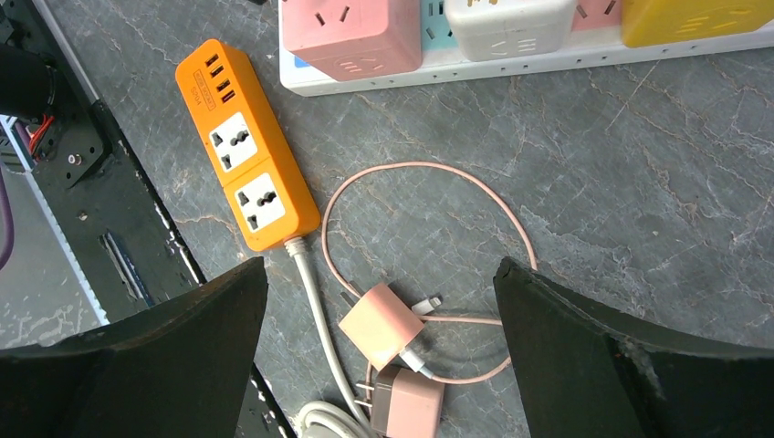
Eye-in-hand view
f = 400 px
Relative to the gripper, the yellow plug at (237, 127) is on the left.
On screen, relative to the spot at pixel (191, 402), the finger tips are higher.
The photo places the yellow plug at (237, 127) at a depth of 0.28 m.
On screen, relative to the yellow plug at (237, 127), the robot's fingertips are lower.
